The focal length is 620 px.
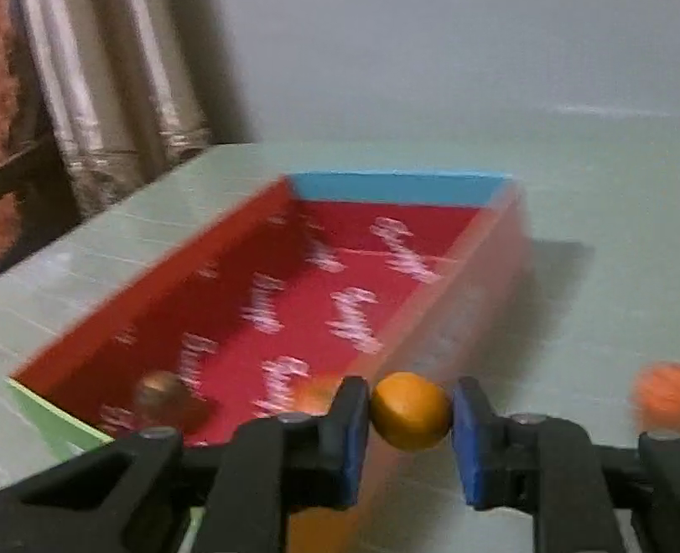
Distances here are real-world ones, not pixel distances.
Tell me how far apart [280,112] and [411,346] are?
586 millimetres

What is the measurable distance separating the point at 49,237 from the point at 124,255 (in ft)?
1.509

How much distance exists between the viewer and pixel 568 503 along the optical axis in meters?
0.070

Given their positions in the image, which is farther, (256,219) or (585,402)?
(256,219)

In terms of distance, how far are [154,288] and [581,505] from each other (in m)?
0.303

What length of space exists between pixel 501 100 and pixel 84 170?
0.567 meters

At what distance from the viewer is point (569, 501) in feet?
0.230

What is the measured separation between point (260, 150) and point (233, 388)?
44.4 cm

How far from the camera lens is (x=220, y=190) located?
614mm

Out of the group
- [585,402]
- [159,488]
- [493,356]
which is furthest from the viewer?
[493,356]

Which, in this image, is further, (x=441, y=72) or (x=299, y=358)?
(x=441, y=72)

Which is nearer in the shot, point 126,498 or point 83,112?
point 126,498

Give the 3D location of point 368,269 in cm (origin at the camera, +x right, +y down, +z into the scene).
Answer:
(1.8, -0.4, 39.3)

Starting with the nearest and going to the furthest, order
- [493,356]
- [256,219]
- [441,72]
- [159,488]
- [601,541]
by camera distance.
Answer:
[601,541] < [159,488] < [493,356] < [256,219] < [441,72]

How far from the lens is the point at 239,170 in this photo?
0.664 metres

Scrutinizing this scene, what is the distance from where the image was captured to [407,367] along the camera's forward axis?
0.238 metres

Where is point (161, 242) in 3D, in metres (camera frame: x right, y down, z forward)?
(-0.157, -0.028, 0.530)

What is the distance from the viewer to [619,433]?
227 mm

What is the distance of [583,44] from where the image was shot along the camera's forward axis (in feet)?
1.601

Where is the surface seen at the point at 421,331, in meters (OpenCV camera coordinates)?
(0.032, 0.022, 0.243)

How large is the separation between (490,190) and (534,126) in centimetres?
25.8

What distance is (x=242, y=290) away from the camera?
39.2 centimetres

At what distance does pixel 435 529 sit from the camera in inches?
8.46
